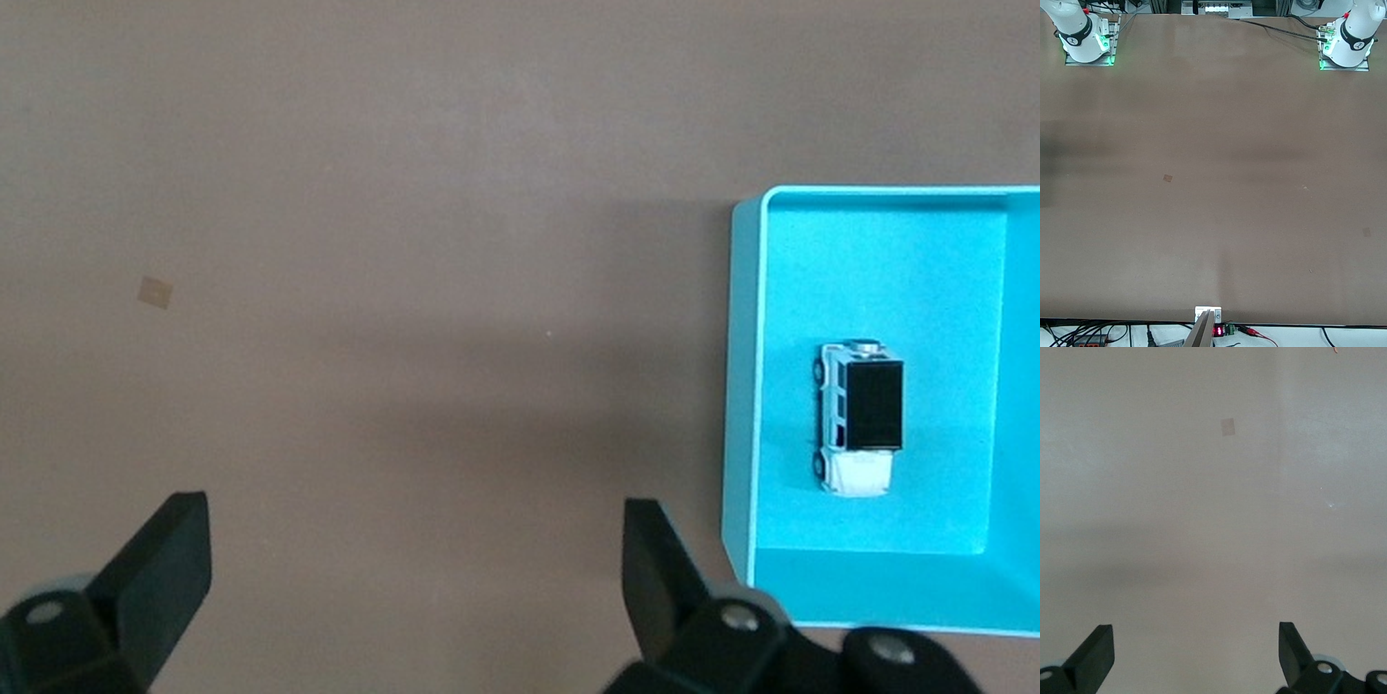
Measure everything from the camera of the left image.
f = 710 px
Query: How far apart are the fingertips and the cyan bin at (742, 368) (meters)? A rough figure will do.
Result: Around 0.44 meters
